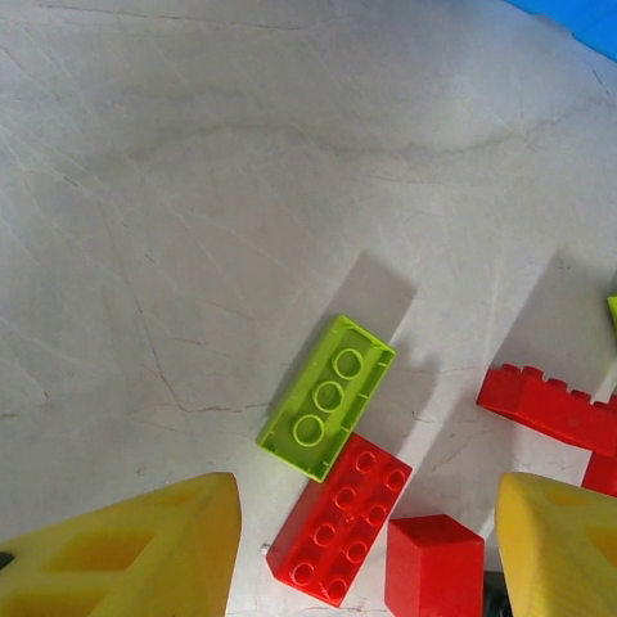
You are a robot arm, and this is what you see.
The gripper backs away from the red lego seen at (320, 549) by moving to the right.
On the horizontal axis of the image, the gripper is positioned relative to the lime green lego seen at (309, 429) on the right.
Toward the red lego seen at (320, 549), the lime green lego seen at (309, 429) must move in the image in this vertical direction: down.
